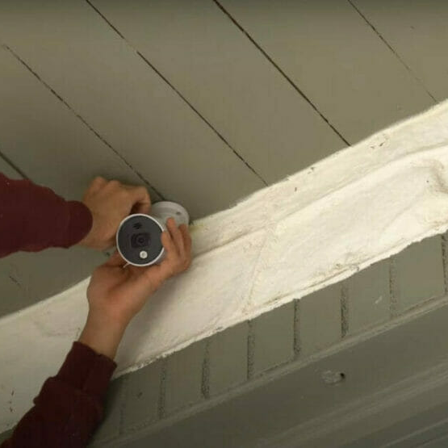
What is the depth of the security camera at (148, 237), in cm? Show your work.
Edges: (176, 202), (127, 264)
Real size ≈ 14.6 cm
Size in pixels = √((176 - 127)² + (264 - 202)²) = 79 px
Focal length ≈ 980 px
Distance = focal length · real size / size in pixels = 980 · 14.6 / 79 = 181.1 cm
